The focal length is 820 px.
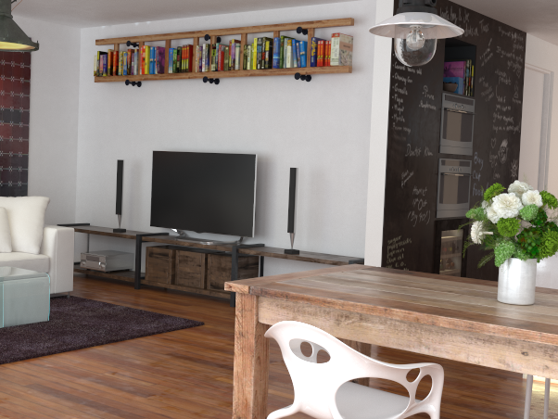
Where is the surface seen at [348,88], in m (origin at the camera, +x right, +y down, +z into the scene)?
(0.55, -0.96, 6.53)

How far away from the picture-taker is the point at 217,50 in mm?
7121

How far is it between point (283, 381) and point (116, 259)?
12.2ft

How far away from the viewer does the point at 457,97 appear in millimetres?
6508

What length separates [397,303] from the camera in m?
2.86

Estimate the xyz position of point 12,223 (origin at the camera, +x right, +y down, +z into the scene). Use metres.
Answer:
(-2.14, 0.12, 6.63)

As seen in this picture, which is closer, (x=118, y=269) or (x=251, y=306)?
(x=251, y=306)

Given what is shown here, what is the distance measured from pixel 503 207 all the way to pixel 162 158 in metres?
5.01

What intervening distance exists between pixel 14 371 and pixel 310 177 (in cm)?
304

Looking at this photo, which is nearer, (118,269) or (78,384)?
(78,384)

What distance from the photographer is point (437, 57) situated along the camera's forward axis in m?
6.20

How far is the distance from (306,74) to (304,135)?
509mm

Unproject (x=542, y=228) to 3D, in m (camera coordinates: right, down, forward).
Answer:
(0.95, 0.07, 2.94)

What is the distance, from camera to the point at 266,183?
23.1 ft

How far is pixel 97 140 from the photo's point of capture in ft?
27.4

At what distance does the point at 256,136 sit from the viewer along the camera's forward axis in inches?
280

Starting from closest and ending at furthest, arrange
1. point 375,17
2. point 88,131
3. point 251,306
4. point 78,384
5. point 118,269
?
1. point 251,306
2. point 78,384
3. point 375,17
4. point 118,269
5. point 88,131

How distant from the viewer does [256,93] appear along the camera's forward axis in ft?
23.3

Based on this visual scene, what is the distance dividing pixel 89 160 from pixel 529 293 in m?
6.25

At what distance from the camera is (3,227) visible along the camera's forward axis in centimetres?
651

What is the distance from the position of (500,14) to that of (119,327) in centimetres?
396

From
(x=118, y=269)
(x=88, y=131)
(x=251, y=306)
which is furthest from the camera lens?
(x=88, y=131)

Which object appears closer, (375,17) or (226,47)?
(375,17)
